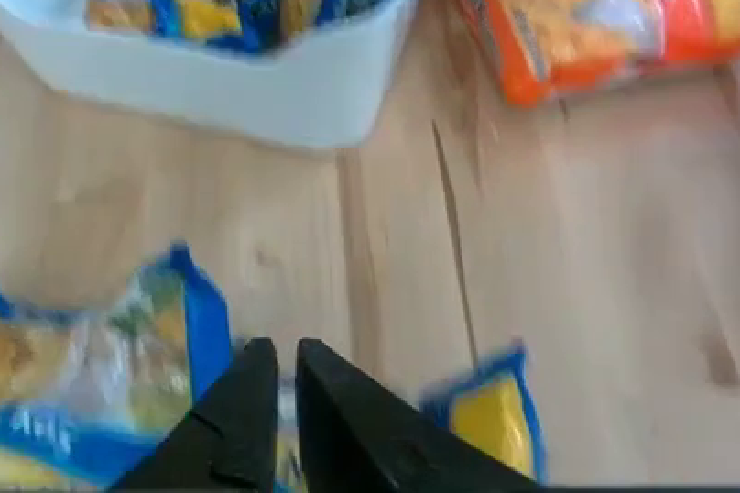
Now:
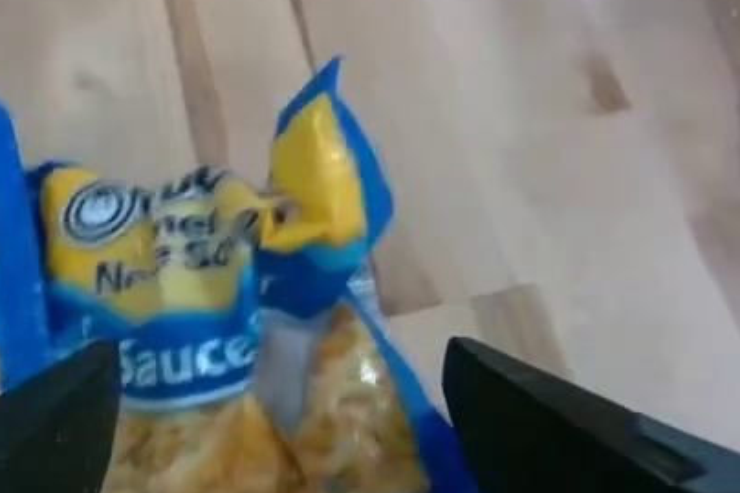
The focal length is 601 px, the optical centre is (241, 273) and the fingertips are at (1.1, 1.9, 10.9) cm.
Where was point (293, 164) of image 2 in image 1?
[479, 427]
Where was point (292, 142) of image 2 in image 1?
[478, 406]
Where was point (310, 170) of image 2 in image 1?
[494, 437]
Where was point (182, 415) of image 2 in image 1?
out of view
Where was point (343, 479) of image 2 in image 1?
out of view
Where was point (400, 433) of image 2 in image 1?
out of view
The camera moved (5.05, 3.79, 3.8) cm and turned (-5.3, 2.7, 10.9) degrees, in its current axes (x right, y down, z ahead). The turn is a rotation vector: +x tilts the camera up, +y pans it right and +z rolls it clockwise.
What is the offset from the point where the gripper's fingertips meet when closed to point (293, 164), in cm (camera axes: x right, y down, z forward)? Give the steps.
In image 1: (479, 427)
Lens distortion: small
Without the rotation = (479, 427) rotated by (5.3, -2.7, -10.9) degrees = (462, 324)
Parallax in x = 462 - 293 = 169 px
Pixels from centre = 462 - 241 = 221 px
Depth = (focal length * move right - pixels from centre * move ahead) / parallax = (601 * 5.05 - 221 * 3.8) / 169 = (3035.05 - 839.8) / 169 = 2195.25 / 169 = 13.0 cm
Right of the camera = (x - centre x) * depth / focal length = (293 - 241) * 13.0 / 601 = 1.1 cm
Down from the camera = (y - centre y) * depth / focal length = (164 - 273) * 13.0 / 601 = -2.4 cm
Offset = (right, down, depth) - fingertips = (1.1, -2.4, 13.0) - (1.1, 1.9, 10.9) = (0.0, -4.3, 2.1) cm
Would closing now pinch that exact spot? no
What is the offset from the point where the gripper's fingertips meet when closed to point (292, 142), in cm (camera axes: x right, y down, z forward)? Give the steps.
In image 1: (478, 406)
Lens distortion: small
Without the rotation = (478, 406) rotated by (5.3, -2.7, -10.9) degrees = (458, 304)
Parallax in x = 458 - 292 = 166 px
Pixels from centre = 458 - 241 = 217 px
Depth = (focal length * move right - pixels from centre * move ahead) / parallax = (601 * 5.05 - 217 * 3.8) / 166 = (3035.05 - 824.6) / 166 = 2210.45 / 166 = 13.3 cm
Right of the camera = (x - centre x) * depth / focal length = (292 - 241) * 13.3 / 601 = 1.1 cm
Down from the camera = (y - centre y) * depth / focal length = (142 - 273) * 13.3 / 601 = -2.9 cm
Offset = (right, down, depth) - fingertips = (1.1, -2.9, 13.3) - (1.1, 1.9, 10.9) = (0.0, -4.8, 2.4) cm
Would closing now pinch that exact spot? no
